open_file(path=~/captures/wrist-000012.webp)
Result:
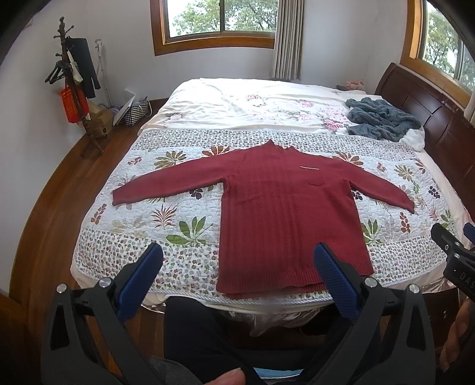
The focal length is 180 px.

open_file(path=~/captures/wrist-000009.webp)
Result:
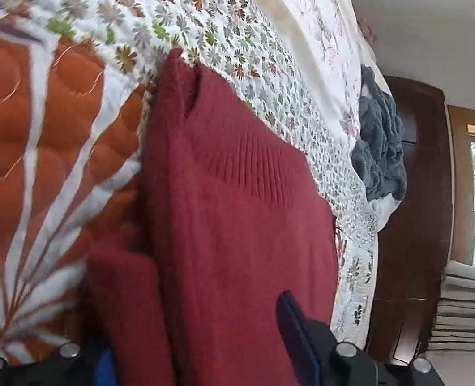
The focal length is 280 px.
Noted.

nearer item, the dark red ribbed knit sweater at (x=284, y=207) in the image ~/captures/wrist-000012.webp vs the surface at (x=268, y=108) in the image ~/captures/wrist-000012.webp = The dark red ribbed knit sweater at (x=284, y=207) in the image ~/captures/wrist-000012.webp
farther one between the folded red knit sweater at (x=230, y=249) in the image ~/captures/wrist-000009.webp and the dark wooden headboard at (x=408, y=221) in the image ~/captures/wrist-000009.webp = The dark wooden headboard
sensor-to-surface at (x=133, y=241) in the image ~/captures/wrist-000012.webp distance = 0.474 m
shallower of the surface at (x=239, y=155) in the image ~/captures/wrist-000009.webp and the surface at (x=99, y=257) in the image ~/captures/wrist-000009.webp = The surface at (x=99, y=257) in the image ~/captures/wrist-000009.webp
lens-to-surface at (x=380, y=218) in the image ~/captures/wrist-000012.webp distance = 0.531 m
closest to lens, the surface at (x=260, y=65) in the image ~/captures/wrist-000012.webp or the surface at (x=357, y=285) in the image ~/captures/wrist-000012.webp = The surface at (x=357, y=285) in the image ~/captures/wrist-000012.webp
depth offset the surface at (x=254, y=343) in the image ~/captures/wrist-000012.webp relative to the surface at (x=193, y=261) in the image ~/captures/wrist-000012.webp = 0.187 m
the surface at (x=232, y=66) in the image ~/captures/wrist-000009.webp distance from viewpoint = 0.184 m
